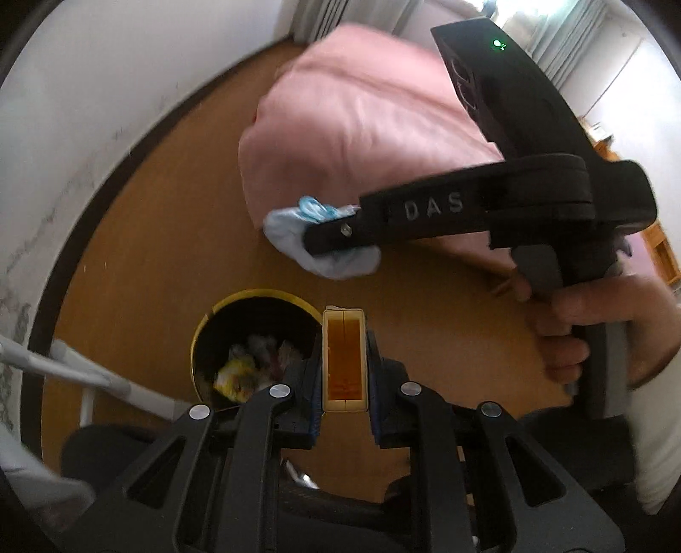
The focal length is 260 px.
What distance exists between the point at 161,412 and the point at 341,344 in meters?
0.589

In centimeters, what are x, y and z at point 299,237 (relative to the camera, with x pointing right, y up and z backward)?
(-2.5, 2.3, -15.4)

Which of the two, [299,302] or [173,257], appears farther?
[173,257]

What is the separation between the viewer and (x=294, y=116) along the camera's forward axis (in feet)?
1.301

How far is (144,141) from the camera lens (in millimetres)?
699

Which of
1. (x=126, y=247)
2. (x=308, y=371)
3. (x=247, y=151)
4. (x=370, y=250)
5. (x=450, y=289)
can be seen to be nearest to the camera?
(x=308, y=371)

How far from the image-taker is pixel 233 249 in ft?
2.275

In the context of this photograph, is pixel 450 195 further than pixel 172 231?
No

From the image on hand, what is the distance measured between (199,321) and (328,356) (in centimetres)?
60.5

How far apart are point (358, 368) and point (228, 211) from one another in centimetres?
77.5

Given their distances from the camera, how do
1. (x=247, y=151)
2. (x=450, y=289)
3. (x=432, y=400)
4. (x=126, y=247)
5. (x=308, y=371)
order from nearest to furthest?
(x=432, y=400), (x=308, y=371), (x=247, y=151), (x=126, y=247), (x=450, y=289)

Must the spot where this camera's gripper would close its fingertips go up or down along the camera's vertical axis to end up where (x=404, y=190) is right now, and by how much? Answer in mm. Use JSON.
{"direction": "up", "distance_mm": 64}

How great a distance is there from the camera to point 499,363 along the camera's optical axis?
0.741m

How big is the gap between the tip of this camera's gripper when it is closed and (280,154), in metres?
0.384

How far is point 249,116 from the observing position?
0.999 meters

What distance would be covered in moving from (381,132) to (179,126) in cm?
95.9

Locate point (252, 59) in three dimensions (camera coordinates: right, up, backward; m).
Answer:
(-0.653, 1.591, -1.359)

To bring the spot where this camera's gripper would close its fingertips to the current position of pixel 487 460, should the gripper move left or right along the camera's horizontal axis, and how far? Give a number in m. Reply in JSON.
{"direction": "right", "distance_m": 0.037}

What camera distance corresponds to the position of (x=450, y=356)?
685 millimetres

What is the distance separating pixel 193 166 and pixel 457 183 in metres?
0.983

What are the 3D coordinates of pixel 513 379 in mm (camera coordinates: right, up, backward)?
(619, -373, -736)

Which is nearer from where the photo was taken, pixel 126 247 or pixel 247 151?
pixel 247 151

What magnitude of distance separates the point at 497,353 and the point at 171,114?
1619mm

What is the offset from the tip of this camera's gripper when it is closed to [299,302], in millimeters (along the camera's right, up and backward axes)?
(-71, -11, -307)

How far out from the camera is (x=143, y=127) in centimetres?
66.5

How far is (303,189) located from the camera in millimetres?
473

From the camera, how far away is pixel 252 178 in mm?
444
